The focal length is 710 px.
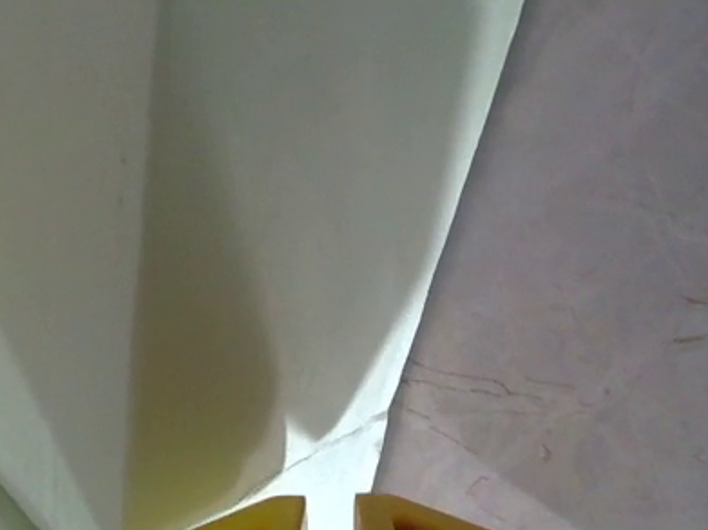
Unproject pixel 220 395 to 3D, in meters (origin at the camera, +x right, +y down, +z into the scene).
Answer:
(-0.017, 0.017, 0.091)

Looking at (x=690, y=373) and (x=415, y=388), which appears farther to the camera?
(x=415, y=388)

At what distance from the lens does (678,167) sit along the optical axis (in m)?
0.074

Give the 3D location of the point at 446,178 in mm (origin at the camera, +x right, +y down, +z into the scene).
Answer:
(11, -10, 86)

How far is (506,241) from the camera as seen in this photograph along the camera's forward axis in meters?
0.088

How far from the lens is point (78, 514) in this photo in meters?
0.098

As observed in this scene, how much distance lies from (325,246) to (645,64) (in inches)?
1.56

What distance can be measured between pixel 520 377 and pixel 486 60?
40 mm

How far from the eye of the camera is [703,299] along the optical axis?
0.250 feet

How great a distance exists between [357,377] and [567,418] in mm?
27

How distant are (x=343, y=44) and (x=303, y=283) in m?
0.029

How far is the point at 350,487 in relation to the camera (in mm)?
108

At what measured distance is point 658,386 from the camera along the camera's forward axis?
0.270 ft

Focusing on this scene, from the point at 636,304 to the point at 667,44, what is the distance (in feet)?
0.092

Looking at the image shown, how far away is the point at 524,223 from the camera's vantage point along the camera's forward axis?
0.283ft

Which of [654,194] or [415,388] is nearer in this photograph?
[654,194]

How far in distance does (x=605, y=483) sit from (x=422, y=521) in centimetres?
2.5

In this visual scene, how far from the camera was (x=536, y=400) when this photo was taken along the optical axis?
93 millimetres

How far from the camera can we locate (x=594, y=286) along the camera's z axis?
8.3cm

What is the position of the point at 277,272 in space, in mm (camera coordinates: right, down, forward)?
(-9, 1, 86)
